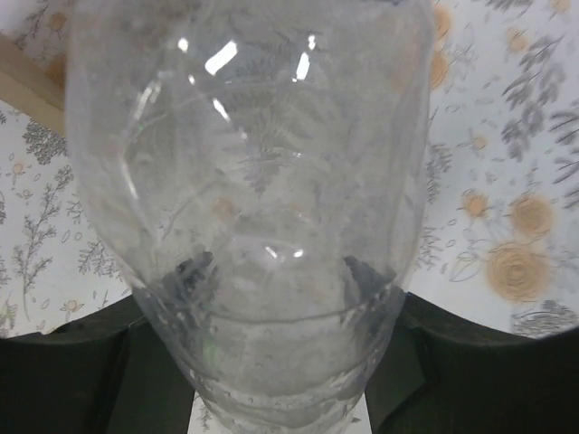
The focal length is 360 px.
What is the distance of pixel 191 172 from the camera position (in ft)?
0.915

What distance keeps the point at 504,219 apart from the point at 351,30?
18.8 centimetres

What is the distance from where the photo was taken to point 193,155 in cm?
28.0

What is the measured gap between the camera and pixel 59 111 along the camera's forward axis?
218 mm

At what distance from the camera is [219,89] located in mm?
288

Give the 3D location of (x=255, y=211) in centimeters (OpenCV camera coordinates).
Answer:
(-2.0, -0.7, 26.6)

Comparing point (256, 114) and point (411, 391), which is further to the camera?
point (256, 114)

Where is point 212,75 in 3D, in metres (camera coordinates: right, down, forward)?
(-0.058, -0.119, 0.290)

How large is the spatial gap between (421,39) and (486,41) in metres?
0.050

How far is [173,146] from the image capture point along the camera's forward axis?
28.4 cm

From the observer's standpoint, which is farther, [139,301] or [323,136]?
[323,136]

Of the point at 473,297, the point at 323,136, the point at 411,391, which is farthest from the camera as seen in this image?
the point at 323,136

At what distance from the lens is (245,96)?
284 mm

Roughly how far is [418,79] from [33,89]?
26.5cm

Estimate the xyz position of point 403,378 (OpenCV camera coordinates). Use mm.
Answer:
(29, 38, 84)

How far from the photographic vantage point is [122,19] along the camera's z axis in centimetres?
30.8

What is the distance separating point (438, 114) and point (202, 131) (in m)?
0.185

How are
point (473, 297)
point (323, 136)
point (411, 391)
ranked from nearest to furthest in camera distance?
1. point (411, 391)
2. point (473, 297)
3. point (323, 136)

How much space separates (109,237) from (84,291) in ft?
0.156

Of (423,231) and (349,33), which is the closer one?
(423,231)

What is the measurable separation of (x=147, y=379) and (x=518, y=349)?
0.078 m

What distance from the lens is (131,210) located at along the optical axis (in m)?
0.284

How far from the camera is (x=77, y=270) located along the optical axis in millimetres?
285
